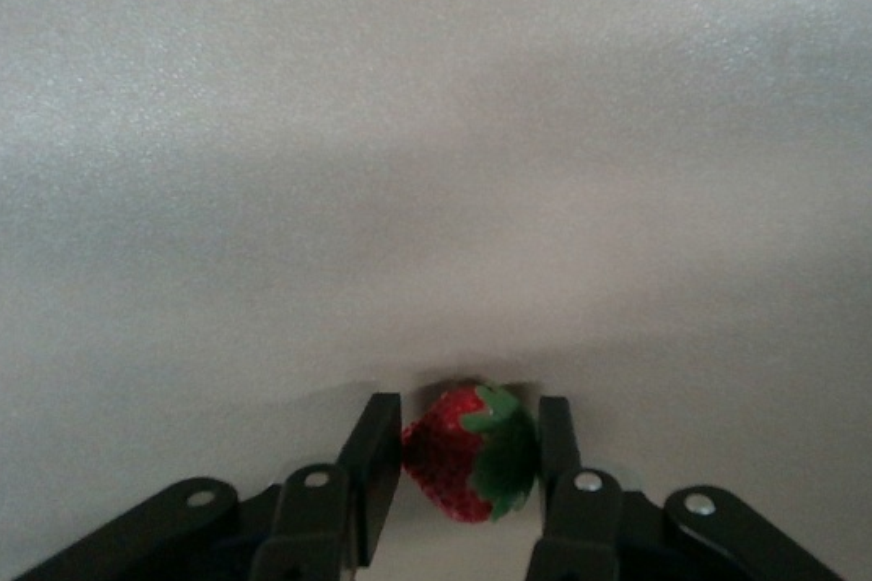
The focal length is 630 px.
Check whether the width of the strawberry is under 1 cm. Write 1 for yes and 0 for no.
0
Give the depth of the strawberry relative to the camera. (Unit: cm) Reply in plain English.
The strawberry sits 14.2 cm from the camera.
